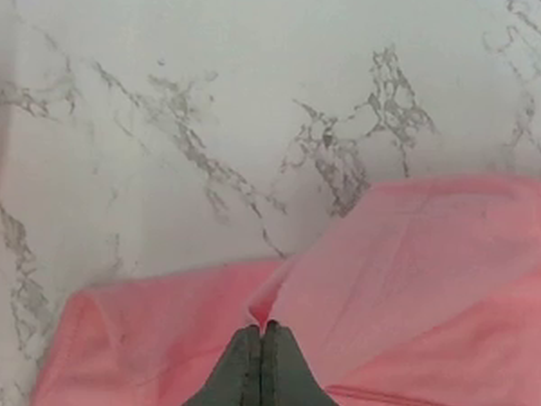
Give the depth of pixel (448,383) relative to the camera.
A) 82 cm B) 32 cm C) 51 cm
B
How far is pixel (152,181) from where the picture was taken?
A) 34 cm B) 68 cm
A
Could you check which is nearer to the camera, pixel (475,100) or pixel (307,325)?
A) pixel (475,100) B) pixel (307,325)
B
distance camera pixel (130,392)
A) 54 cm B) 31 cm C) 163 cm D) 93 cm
B
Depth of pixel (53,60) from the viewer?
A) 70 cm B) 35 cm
B
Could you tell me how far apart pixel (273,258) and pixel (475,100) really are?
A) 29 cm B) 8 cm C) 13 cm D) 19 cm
C
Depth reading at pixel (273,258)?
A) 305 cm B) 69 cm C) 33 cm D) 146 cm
C
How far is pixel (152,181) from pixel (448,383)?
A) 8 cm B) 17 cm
B
